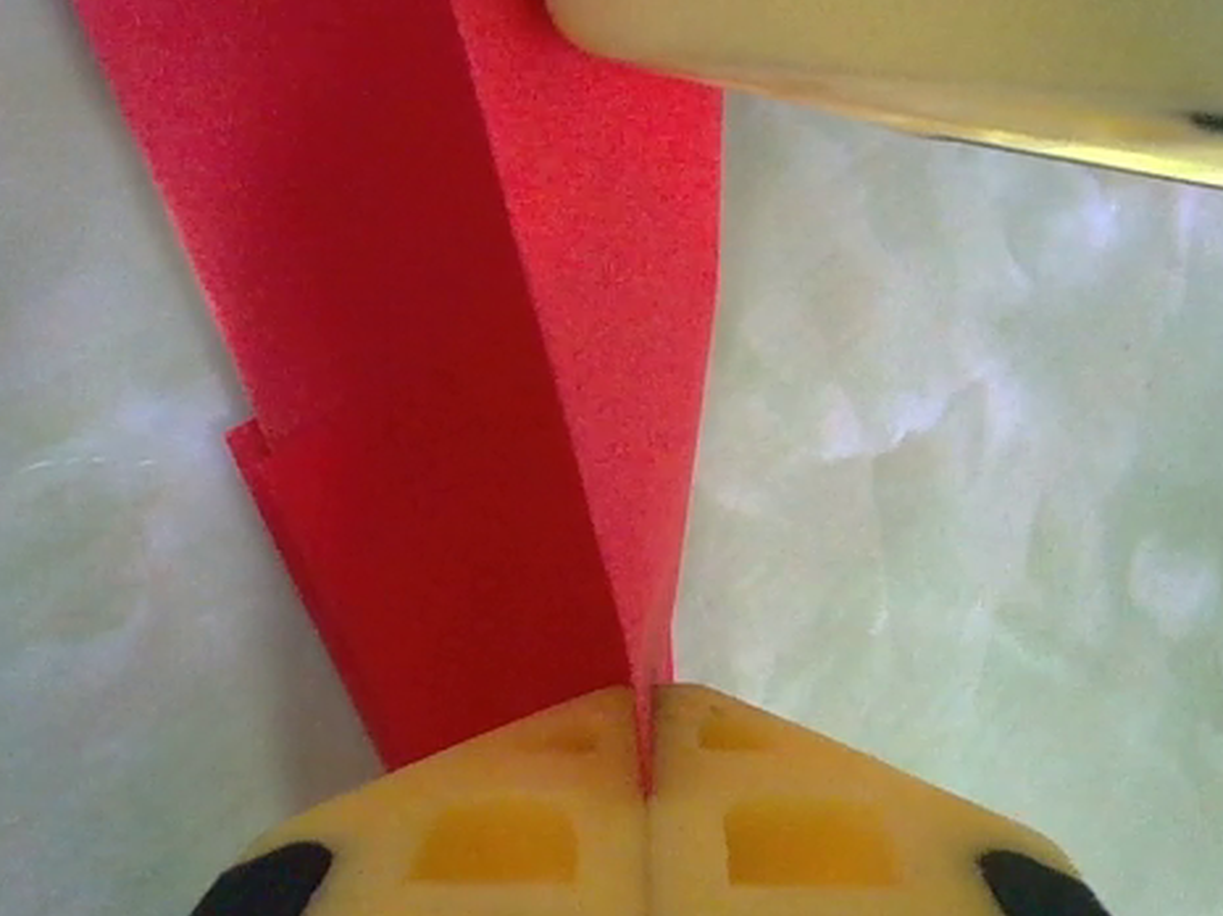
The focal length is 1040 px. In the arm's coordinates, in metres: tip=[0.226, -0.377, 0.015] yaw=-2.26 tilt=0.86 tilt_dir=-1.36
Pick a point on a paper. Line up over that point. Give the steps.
Paper: pixel (453, 248)
Going straight down, the gripper lands at: (648, 675)
Offset right in the picture ≈ -0.025 m
Offset up in the picture ≈ 0.035 m
Picture right, in the arm's axes = (cos(yaw), sin(yaw)) = (cos(-2.26), sin(-2.26)) = (-0.636, -0.772)
Picture up, in the arm's axes = (-sin(yaw), cos(yaw)) = (0.772, -0.636)
Move = offset right · picture right + offset up · picture up = -0.025 · (-0.636, -0.772) + 0.035 · (0.772, -0.636) = (0.043, -0.003) m
New position = tip + move = (0.226, -0.377) + (0.043, -0.003) = (0.269, -0.380) m
Length of the move = √(0.043² + (-0.003)²) = 0.043 m
Lined up before the move (within 0.02 m)? 0.043 ≥ 0.02, so no
